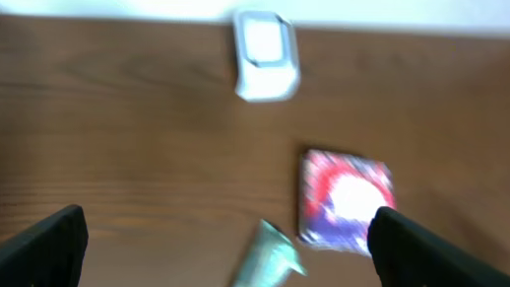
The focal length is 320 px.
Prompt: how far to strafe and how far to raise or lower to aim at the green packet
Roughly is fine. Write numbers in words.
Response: right by six centimetres and down by twenty-six centimetres

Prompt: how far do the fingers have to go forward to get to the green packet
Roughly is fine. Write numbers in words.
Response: twenty centimetres

